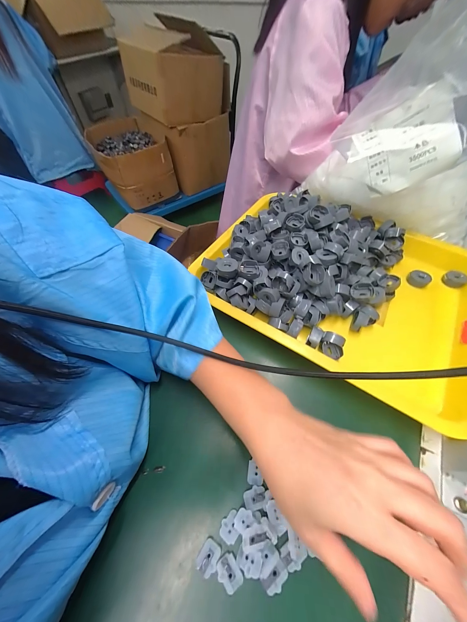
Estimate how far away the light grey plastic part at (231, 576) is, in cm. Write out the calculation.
Edges: (220, 557), (236, 590)
True span ≈ 3.0 cm
Span in pixels = sqrt((236 - 220)^2 + (590 - 557)^2) = 37 px
Focal length ≈ 220 px
Depth = focal length * true span / span in pixels = 220 * 3.0 / 37 = 17.8 cm
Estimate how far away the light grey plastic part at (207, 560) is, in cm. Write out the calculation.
Edges: (214, 540), (202, 575)
True span ≈ 3.2 cm
Span in pixels = sqrt((214 - 202)^2 + (575 - 540)^2) = 37 px
Depth = focal length * true span / span in pixels = 220 * 3.2 / 37 = 19.0 cm
